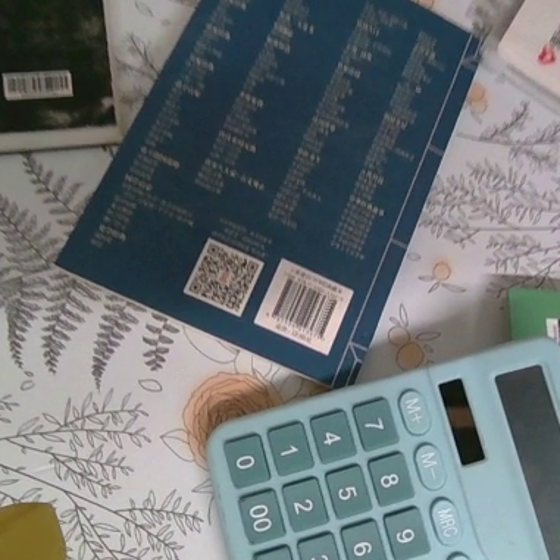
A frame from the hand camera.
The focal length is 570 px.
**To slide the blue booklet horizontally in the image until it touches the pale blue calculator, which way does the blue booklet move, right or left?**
Right.

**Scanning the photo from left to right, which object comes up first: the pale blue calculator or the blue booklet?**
The blue booklet.

